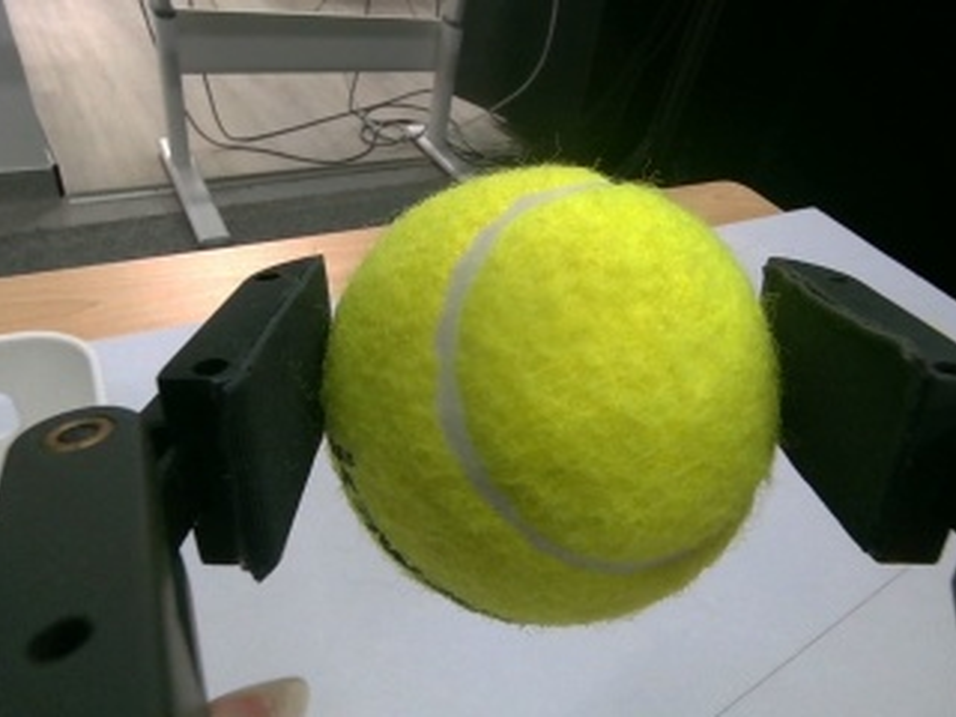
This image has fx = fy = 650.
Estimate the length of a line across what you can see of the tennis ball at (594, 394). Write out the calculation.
True size ≈ 6.6 cm
Opposite edges: (324, 394), (775, 394)
Size in the image = 775 - 324 = 451 px
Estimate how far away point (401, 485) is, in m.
0.088
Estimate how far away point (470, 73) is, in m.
2.201
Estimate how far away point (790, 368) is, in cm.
10.2
